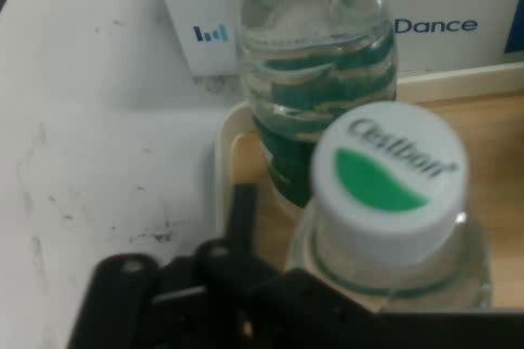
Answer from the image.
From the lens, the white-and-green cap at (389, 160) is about 15.7 cm away.
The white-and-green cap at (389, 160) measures 3.5 cm across.
